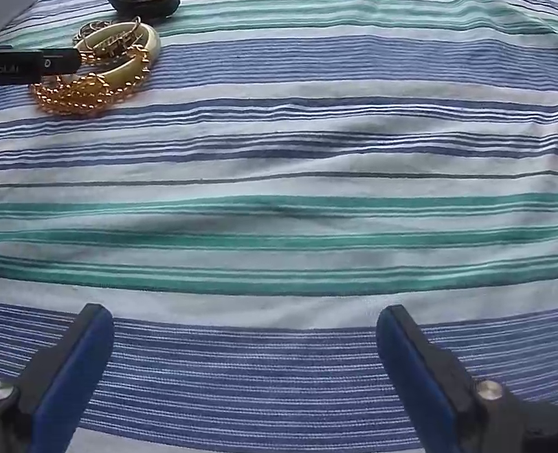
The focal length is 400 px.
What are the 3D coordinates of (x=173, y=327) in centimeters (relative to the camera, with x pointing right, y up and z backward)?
(-4.4, -4.3, -16.2)

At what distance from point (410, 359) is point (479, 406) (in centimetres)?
2.5

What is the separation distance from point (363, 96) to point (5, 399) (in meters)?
0.23

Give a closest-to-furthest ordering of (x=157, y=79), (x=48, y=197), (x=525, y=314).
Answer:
(x=525, y=314), (x=48, y=197), (x=157, y=79)

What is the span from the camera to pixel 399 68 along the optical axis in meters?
0.24

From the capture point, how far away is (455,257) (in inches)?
6.78

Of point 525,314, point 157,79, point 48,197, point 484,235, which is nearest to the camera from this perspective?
point 525,314

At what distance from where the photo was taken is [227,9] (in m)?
0.29

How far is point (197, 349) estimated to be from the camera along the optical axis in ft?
0.52

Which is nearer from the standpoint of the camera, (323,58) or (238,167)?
(238,167)

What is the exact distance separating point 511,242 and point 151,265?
17.4 cm

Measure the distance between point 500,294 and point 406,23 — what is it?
0.701 feet

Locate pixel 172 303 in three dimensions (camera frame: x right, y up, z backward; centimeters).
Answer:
(-4.6, -3.4, -16.7)

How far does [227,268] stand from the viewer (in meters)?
0.17

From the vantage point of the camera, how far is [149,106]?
0.759 feet

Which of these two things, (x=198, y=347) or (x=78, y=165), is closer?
(x=198, y=347)

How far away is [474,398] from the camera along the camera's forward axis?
0.07 meters

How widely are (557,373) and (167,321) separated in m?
0.18

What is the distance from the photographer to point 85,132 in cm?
22.3

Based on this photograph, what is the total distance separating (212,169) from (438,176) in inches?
4.67

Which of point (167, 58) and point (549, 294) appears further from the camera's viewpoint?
point (167, 58)

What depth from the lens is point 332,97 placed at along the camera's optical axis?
227 mm

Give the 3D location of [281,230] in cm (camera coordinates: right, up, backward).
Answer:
(0.1, -0.2, -18.3)
